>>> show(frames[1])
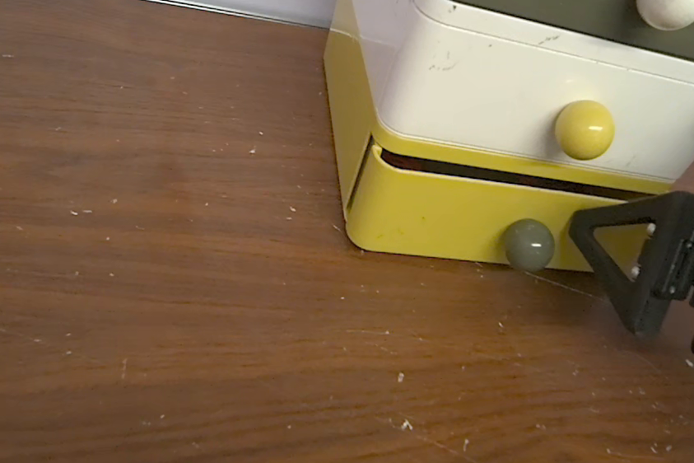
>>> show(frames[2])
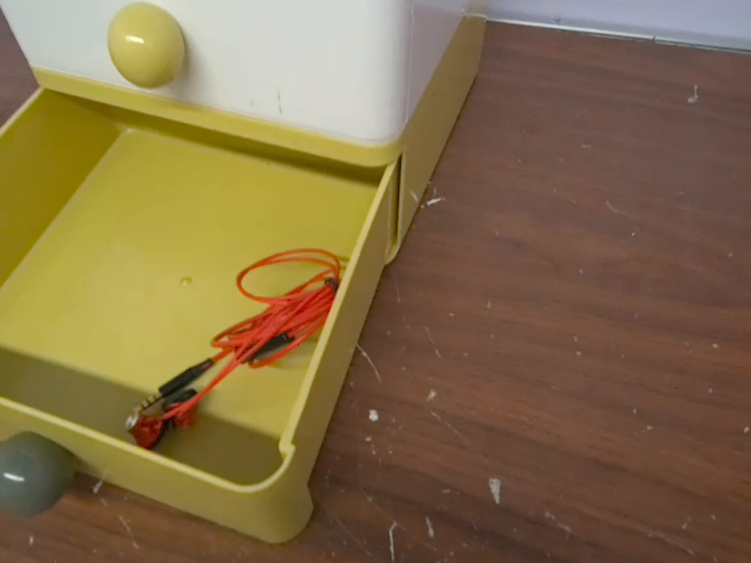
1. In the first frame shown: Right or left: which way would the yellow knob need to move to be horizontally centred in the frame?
Left.
